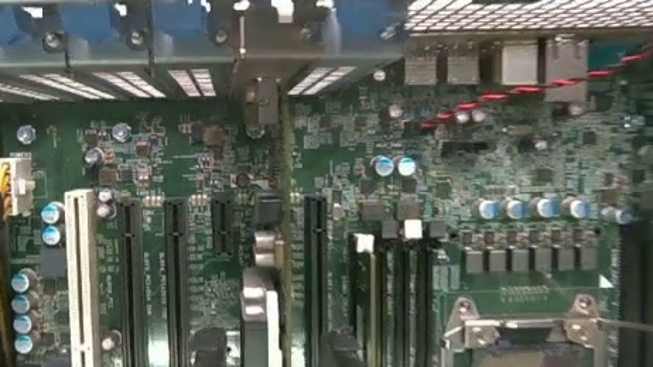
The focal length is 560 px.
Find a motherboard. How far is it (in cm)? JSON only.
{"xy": [436, 218], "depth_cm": 24.9}
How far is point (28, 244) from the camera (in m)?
0.24
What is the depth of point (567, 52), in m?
0.22
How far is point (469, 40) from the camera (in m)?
0.22
